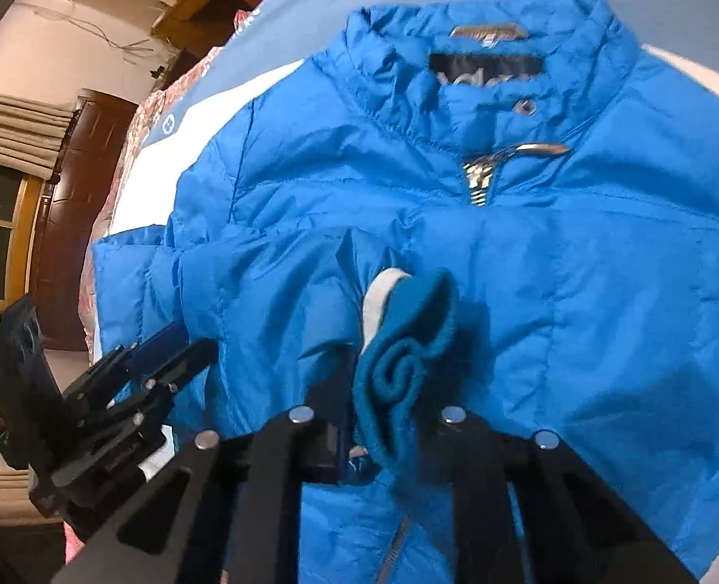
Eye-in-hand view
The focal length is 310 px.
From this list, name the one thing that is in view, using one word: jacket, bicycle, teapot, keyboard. Jacket
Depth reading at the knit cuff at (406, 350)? Around 9.4 centimetres.
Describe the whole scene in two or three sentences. A blue padded jacket with a zip lies spread out, with one sleeve folded across its front. Black gripper jaws reach in from the bottom around the sleeve's knit cuff, and another black gripper is at the left. A brown wooden door or panel and beige curtains are visible in the background at the left.
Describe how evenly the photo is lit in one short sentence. The light is uneven, with the jacket brightly lit near the collar and shadows falling on it near the gripper.
